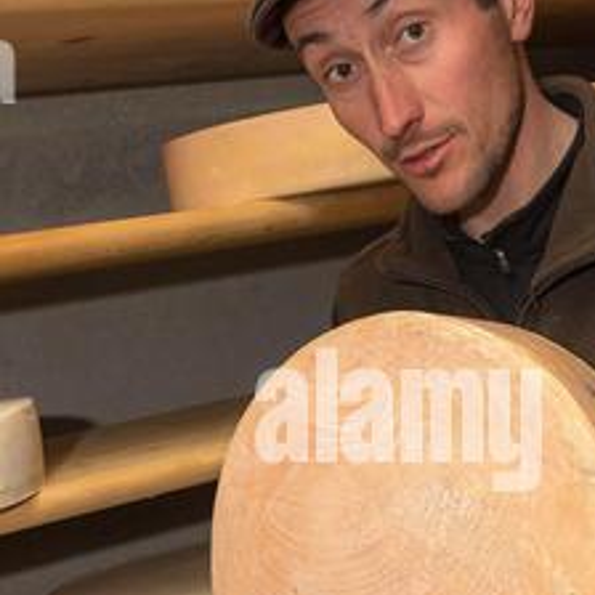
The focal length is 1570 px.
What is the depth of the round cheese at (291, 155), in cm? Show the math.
Edges: (170, 203), (385, 168)
Physical span ~ 27.2 cm
Span in pixels = sqrt((385 - 170)**2 + (203 - 168)**2) = 218 px
Depth = focal length * physical span / span in pixels = 1570 * 27.2 / 218 = 195.9 cm
